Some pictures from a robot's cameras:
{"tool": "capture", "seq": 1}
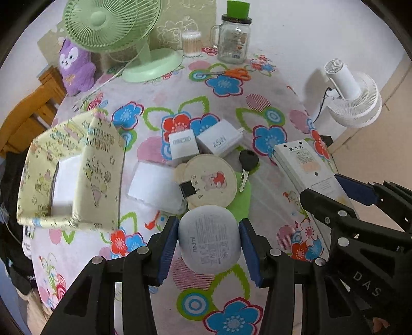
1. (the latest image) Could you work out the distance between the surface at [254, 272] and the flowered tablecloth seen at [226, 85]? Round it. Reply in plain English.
The distance separating the surface at [254, 272] and the flowered tablecloth seen at [226, 85] is roughly 34 cm.
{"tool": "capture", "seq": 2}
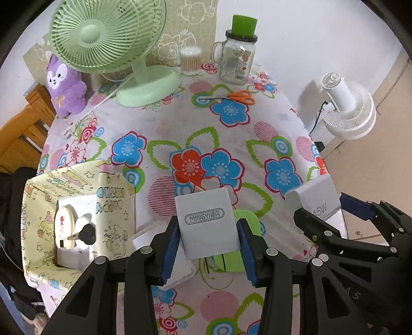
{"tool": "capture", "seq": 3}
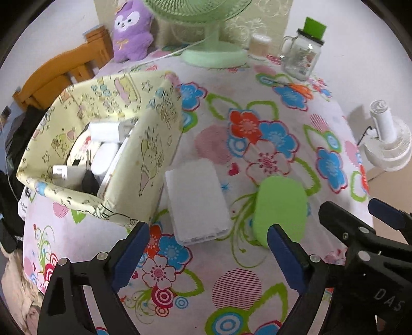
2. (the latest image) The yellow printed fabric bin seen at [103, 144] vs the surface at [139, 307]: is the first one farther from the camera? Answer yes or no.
yes
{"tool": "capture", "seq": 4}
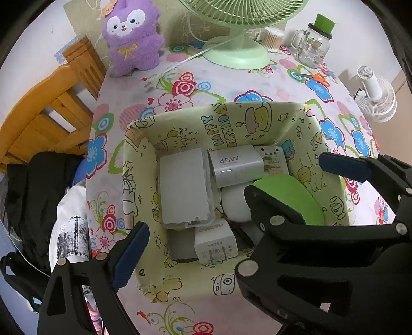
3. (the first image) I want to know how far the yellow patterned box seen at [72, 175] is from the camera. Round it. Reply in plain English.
The camera depth at the yellow patterned box seen at [72, 175] is 22 cm.
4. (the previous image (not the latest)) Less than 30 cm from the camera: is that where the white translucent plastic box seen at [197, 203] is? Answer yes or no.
yes
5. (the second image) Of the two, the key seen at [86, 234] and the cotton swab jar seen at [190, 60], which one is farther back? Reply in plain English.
Between the key seen at [86, 234] and the cotton swab jar seen at [190, 60], the greater distance from the camera belongs to the cotton swab jar.
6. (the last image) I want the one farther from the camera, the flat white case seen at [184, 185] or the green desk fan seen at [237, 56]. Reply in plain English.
Ranking the flat white case seen at [184, 185] and the green desk fan seen at [237, 56] by depth, the farther comes out as the green desk fan.
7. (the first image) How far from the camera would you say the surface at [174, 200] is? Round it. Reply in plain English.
Relative to the camera, the surface at [174, 200] sits at a depth of 19 cm.
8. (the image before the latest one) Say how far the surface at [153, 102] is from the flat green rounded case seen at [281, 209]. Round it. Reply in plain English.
From the surface at [153, 102] to the flat green rounded case seen at [281, 209] it is 18 cm.
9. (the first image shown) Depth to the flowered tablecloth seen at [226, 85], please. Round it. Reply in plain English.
The flowered tablecloth seen at [226, 85] is at a depth of 30 cm.
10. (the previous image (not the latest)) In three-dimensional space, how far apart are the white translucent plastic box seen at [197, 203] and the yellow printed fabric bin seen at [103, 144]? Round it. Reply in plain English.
The white translucent plastic box seen at [197, 203] and the yellow printed fabric bin seen at [103, 144] are 16 cm apart.
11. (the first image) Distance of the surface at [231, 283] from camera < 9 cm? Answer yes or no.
no
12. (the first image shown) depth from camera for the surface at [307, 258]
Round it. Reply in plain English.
The z-distance from the camera to the surface at [307, 258] is 19 cm.
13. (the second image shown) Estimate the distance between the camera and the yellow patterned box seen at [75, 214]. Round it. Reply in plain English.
The range from the camera to the yellow patterned box seen at [75, 214] is 21 cm.
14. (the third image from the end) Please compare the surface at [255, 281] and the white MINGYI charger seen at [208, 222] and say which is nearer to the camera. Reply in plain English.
Of the surface at [255, 281] and the white MINGYI charger seen at [208, 222], the lower depth value goes to the surface at [255, 281].
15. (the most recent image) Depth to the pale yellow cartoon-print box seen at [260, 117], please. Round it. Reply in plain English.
From where the picture was taken, the pale yellow cartoon-print box seen at [260, 117] is about 15 cm away.
